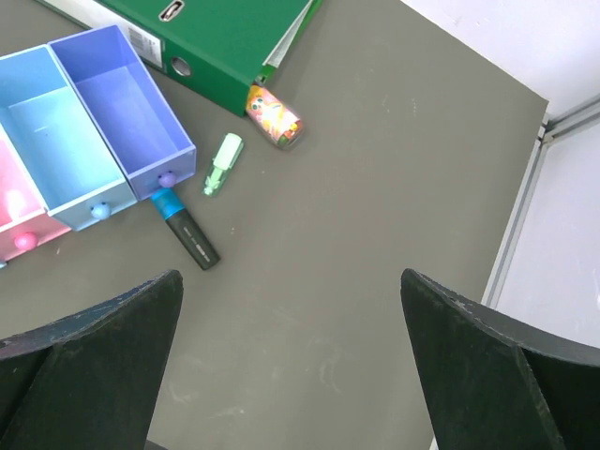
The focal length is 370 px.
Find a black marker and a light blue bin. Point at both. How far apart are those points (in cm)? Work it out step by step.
Black marker: at (180, 220), depth ~ 42.0 cm
Light blue bin: at (66, 155), depth ~ 41.7 cm
Difference in the image plane ~ 15.2 cm
Depth difference = 42.0 - 41.7 = 0.3 cm
Total distance = sqrt(difference in the image plane**2 + depth difference**2) = sqrt(15.2**2 + 0.3**2) = 15.2 cm
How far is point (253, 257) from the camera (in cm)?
44.8
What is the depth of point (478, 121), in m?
0.576
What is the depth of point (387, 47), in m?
0.562
